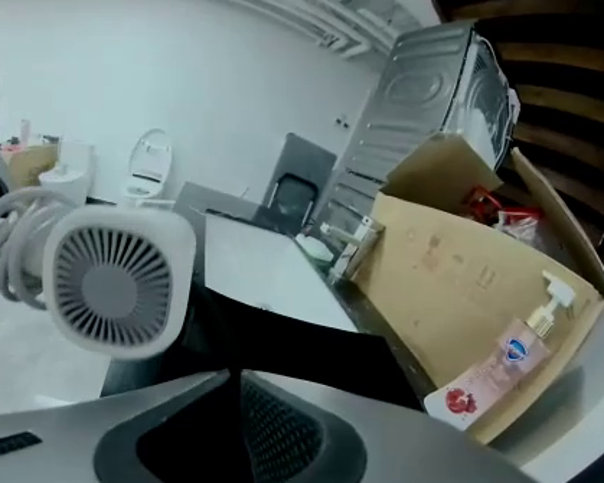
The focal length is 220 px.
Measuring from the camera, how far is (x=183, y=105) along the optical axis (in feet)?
5.579

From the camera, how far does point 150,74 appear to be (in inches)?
57.25

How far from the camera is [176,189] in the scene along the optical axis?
6.447 feet

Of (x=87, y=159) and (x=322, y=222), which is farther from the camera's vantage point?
(x=87, y=159)

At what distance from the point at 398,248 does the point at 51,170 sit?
104.91 inches

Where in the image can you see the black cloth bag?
(254, 335)

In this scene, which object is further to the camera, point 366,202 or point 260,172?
point 260,172

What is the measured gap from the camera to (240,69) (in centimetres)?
177.1

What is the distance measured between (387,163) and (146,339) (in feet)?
3.364

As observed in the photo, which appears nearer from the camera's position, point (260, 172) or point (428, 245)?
point (428, 245)

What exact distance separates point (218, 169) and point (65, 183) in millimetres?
1478

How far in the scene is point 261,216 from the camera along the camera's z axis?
775 mm

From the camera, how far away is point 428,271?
419mm

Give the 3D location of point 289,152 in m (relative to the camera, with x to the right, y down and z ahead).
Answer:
(-0.105, -0.921, 2.214)

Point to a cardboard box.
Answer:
(472, 276)

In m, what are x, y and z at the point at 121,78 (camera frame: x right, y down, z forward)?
(-1.532, -1.624, 1.345)

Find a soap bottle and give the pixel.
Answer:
(515,349)

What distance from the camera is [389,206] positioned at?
55.1cm

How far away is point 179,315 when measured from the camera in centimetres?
8.0

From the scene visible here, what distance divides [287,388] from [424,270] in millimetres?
425
